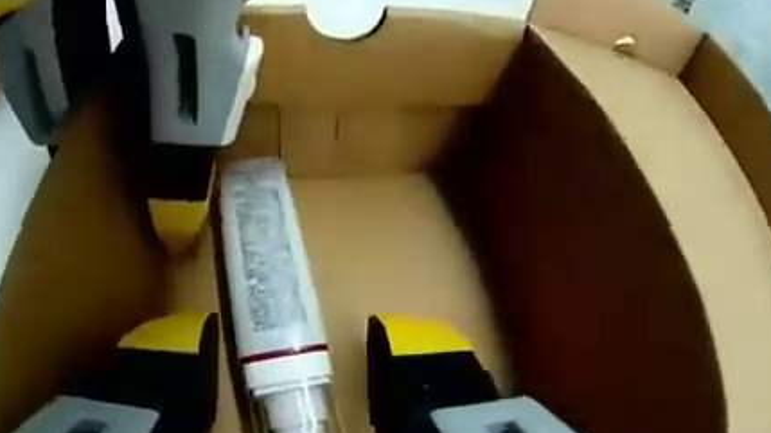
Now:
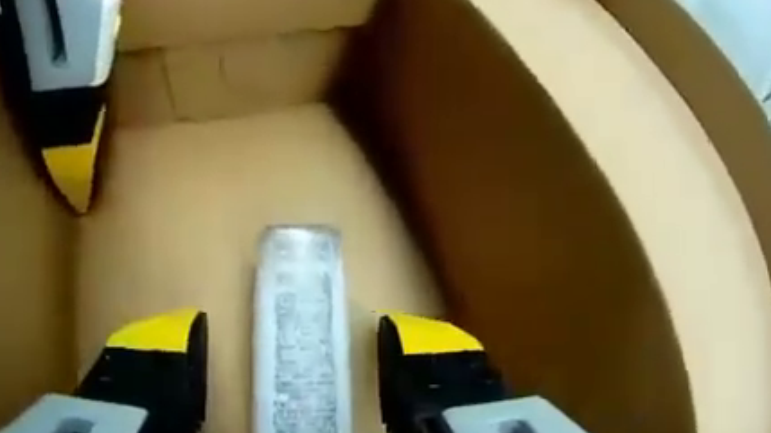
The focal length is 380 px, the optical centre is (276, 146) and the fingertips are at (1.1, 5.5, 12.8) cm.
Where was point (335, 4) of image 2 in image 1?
[457, 81]
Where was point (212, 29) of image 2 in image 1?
[334, 91]
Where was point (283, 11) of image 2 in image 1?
[406, 82]
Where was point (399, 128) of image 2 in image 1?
[502, 210]
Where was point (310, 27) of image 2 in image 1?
[430, 101]
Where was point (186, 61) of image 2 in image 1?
[302, 120]
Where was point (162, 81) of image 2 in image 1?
[274, 136]
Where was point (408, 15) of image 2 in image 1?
[523, 97]
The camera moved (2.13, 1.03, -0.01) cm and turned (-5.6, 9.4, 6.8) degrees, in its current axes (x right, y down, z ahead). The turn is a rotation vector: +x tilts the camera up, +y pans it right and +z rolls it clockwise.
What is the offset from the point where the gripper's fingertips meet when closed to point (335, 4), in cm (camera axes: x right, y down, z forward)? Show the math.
Match in image 1: (457, 81)
Lens distortion: too large to triangulate
Estimated depth ~ 14.8 cm
Right of the camera ~ 2.4 cm
Down from the camera ~ -5.9 cm
Offset = (right, down, depth) - fingertips = (2.4, -5.9, 14.8) - (1.1, 5.5, 12.8) = (1.3, -11.4, 2.0) cm
Between the fingers? no
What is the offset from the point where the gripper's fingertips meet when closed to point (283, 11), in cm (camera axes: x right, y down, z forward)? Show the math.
Match in image 1: (406, 82)
Lens distortion: too large to triangulate
Estimated depth ~ 14.6 cm
Right of the camera ~ 0.3 cm
Down from the camera ~ -5.4 cm
Offset = (right, down, depth) - fingertips = (0.3, -5.4, 14.6) - (1.1, 5.5, 12.8) = (-0.8, -10.9, 1.8) cm
Between the fingers? no
